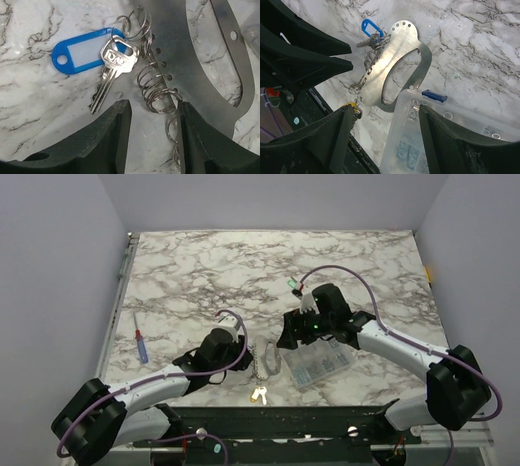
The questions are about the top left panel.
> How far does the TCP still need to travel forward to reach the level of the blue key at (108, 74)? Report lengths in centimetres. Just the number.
3.2
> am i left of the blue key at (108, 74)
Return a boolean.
False
